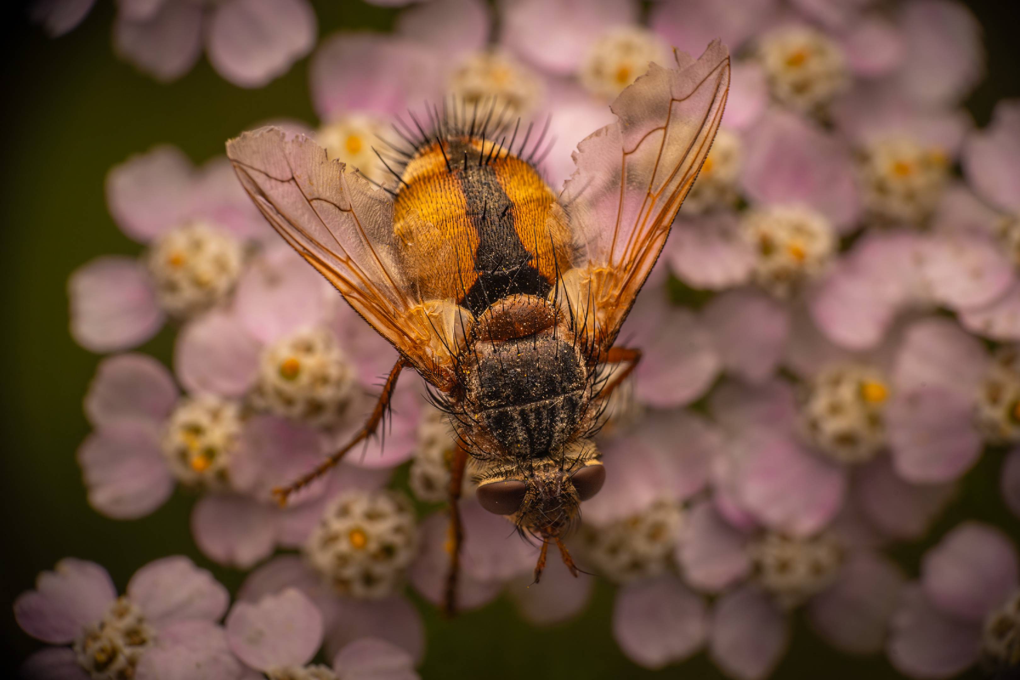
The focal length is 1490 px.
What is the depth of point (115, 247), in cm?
4.4
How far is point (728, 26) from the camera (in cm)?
4.4
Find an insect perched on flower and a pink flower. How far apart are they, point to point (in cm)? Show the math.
Insect perched on flower: pixel (500, 273), depth ≈ 3.4 cm
Pink flower: pixel (177, 248), depth ≈ 4.1 cm
Gap across the image ≈ 0.9 cm
Depth gap = 4.1 − 3.4 = 0.7 cm
Total distance = √(gap across the image² + depth gap²) = √(0.9² + 0.7²) = 1.1 cm
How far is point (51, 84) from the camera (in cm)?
4.5
